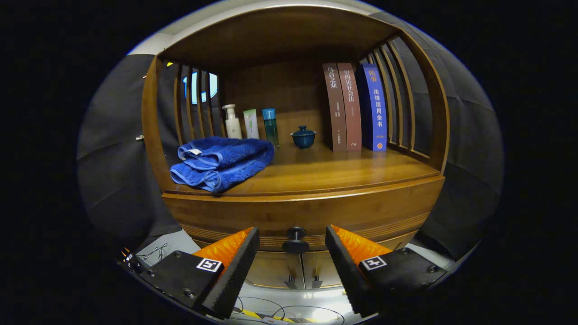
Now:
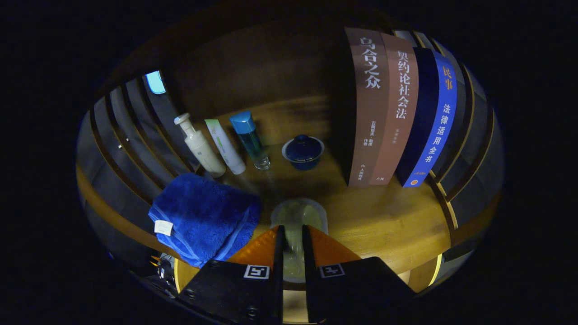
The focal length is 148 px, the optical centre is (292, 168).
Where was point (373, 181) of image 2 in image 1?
[349, 146]
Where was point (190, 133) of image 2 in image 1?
[231, 117]
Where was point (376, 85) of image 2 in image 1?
[335, 86]
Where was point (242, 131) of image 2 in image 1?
[267, 117]
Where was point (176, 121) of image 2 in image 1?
[224, 106]
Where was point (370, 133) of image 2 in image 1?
[337, 109]
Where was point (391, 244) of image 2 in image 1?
[371, 166]
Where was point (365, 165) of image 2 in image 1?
[340, 130]
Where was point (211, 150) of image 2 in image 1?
[240, 131]
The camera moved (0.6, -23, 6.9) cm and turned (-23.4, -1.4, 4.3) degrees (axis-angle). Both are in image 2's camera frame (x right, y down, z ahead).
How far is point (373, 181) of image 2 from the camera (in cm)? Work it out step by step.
In image 1: (349, 146)
Lens distortion: too large to triangulate
Estimated depth ~ 21.7 cm
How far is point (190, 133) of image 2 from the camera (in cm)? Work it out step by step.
In image 1: (231, 117)
Lens distortion: too large to triangulate
Estimated depth ~ 23.3 cm
